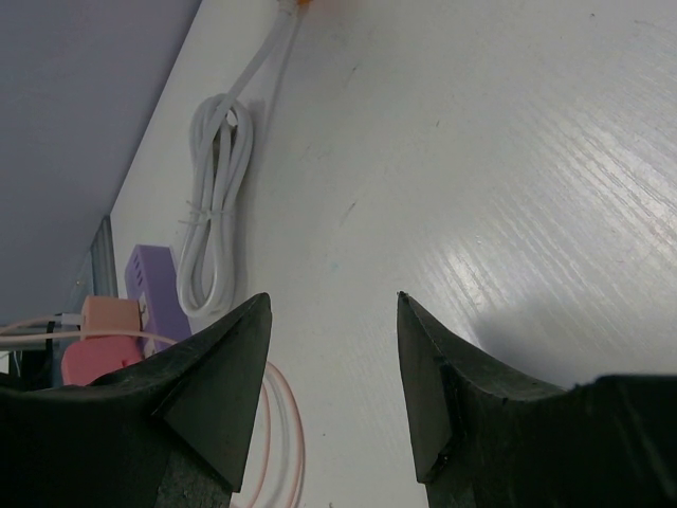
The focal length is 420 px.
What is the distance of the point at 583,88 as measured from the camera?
155mm

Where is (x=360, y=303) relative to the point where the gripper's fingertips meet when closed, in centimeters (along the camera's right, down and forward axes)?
(1.2, 0.9, 7.7)

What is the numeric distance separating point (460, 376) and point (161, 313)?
0.351 meters

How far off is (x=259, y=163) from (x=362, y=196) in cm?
12.1

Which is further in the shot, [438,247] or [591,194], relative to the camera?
[438,247]

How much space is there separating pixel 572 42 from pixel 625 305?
102 millimetres

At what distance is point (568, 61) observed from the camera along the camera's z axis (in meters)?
0.160

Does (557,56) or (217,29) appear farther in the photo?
(217,29)

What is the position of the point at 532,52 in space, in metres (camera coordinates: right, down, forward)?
(0.077, -0.083, 0.171)

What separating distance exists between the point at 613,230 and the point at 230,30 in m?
0.381

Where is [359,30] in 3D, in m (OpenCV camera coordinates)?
(0.007, -0.137, 0.255)

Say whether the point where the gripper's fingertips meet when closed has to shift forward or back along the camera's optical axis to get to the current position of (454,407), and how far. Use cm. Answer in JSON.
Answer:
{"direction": "back", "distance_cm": 8.3}

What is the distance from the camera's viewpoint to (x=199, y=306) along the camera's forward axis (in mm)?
295

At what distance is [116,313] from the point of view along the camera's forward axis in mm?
373

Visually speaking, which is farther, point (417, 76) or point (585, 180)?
point (417, 76)

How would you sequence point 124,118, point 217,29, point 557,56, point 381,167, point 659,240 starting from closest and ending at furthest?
1. point 659,240
2. point 557,56
3. point 381,167
4. point 217,29
5. point 124,118

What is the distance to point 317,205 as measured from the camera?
264mm

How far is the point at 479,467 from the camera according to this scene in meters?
0.060

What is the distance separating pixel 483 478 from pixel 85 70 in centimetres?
57.9

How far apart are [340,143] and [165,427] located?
0.213 meters

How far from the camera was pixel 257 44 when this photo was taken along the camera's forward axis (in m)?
0.349

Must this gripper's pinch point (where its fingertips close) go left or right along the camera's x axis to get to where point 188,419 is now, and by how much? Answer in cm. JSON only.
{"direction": "left", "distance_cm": 2.3}

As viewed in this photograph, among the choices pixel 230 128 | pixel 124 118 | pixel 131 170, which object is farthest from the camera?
pixel 131 170

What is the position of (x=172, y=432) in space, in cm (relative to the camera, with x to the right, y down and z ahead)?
(-2.9, 3.0, 6.8)

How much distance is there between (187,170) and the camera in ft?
1.401

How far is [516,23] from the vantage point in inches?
7.02

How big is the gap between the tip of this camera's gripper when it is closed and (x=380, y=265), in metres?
0.075
